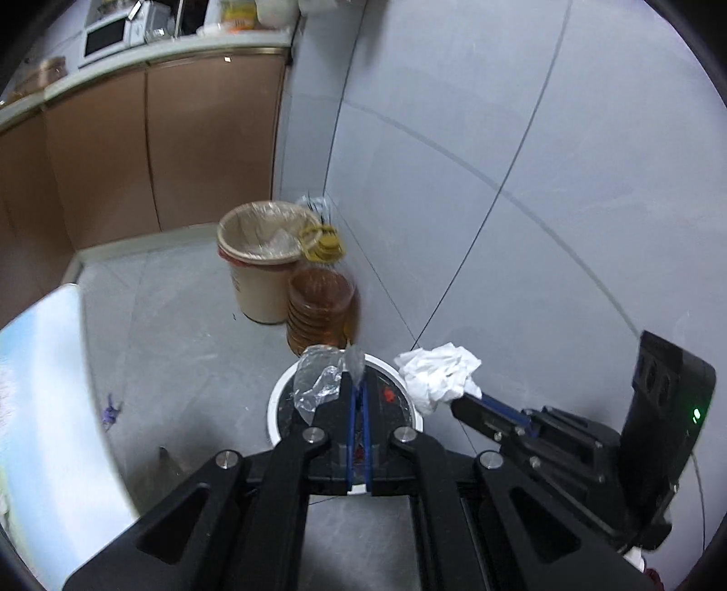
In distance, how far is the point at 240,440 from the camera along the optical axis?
564 mm

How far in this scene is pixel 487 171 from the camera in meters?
0.282

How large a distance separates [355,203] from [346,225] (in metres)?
0.077

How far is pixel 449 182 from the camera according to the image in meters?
0.346

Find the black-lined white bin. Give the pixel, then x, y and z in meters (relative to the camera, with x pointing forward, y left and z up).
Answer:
[275,409], at (0.389, 0.127, -0.156)

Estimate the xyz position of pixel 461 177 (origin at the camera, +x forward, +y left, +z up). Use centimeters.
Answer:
(32.3, -13.4, 17.0)

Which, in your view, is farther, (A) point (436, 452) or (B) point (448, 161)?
(B) point (448, 161)

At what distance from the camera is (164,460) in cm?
46.6

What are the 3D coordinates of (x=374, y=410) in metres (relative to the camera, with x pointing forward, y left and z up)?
(0.098, -0.005, -0.038)

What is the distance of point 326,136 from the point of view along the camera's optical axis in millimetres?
690

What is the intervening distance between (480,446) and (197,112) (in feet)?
3.570

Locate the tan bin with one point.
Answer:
(259, 255)

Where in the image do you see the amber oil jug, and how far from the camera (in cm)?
(321, 309), 60.7 cm

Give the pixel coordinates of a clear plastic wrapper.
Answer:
[318, 375]

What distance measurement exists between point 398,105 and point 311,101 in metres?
0.331

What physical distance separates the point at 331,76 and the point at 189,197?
2.070 ft

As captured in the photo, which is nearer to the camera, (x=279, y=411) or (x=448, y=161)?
(x=448, y=161)

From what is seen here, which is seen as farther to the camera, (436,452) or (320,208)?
(320,208)

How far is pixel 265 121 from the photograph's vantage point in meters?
0.720

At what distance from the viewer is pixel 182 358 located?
657 mm

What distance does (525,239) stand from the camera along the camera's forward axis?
256 millimetres
